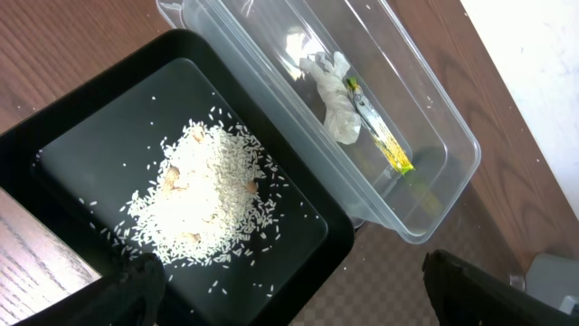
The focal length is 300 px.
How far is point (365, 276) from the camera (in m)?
0.358
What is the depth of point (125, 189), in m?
0.263
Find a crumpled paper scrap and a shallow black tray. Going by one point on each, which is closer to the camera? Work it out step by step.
Crumpled paper scrap: at (335, 91), depth ~ 31.4 cm
Shallow black tray: at (91, 154), depth ~ 25.5 cm
Comparison: 25.5 < 31.4
Answer: shallow black tray
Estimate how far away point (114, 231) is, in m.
0.259
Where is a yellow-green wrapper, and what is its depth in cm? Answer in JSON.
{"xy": [384, 146], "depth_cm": 33.7}
